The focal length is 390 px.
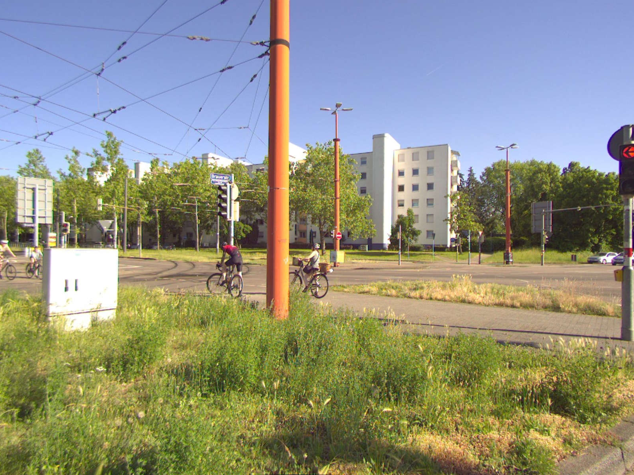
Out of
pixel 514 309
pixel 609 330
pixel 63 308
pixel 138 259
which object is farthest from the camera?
pixel 138 259

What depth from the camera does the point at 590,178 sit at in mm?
58987

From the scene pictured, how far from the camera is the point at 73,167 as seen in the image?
160ft

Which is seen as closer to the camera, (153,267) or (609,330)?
(609,330)

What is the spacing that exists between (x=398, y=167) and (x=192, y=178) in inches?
1557

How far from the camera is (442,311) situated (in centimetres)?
896

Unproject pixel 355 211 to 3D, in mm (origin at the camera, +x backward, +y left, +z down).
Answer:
(-55638, -5411, -3461)

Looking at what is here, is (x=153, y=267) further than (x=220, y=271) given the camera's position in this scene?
Yes

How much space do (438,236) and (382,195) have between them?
39.7ft

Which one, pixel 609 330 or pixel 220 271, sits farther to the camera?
pixel 220 271

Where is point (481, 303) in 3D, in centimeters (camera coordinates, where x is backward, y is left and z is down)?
(-1053, -433, 167)

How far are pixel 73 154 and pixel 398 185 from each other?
55.1m

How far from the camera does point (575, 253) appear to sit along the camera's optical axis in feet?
176

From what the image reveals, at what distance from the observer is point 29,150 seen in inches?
2104

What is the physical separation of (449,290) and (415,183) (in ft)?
209

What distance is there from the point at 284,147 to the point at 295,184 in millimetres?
46737

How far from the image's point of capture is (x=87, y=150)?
4271 centimetres

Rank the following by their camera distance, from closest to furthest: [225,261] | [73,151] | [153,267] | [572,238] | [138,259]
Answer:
1. [225,261]
2. [153,267]
3. [138,259]
4. [73,151]
5. [572,238]

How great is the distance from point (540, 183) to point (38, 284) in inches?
3315

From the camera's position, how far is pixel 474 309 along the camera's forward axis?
941 centimetres

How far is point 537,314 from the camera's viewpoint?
29.1 ft

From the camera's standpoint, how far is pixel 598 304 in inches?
379

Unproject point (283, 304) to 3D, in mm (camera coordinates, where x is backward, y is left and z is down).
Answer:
(-7602, 663, 1256)
